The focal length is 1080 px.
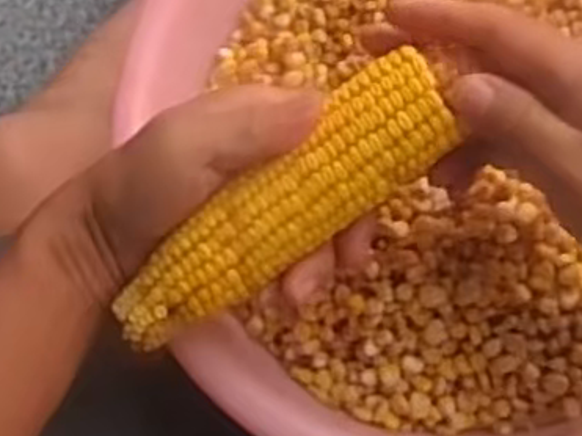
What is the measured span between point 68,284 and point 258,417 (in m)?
0.10

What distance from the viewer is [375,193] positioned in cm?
43.9

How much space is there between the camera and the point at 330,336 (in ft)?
1.69

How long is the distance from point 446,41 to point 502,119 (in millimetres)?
40

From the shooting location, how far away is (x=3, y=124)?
58.6 cm

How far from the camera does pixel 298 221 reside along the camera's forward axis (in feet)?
1.45

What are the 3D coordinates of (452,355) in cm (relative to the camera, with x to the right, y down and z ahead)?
(7.5, 6.3, 49.8)

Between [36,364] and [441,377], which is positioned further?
[441,377]

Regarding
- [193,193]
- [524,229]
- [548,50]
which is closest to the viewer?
[548,50]

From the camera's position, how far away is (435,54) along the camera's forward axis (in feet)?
1.43

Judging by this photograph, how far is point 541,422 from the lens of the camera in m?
0.49

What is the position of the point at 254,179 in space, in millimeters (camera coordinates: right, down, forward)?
(-15, -16, 443)

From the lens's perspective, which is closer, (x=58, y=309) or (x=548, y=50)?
(x=548, y=50)

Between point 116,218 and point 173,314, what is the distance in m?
0.05

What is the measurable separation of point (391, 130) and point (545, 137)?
0.06m

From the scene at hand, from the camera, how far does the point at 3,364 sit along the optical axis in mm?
443

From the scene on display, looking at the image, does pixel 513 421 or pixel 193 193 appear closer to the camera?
pixel 193 193

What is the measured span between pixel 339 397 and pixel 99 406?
0.395 feet

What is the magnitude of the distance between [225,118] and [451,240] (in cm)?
12.5

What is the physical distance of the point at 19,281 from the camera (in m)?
0.45

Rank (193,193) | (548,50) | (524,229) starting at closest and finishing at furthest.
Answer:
(548,50)
(193,193)
(524,229)

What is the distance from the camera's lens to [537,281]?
49.1 cm

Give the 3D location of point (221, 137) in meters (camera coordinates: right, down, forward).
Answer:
(-0.028, -0.033, 0.436)
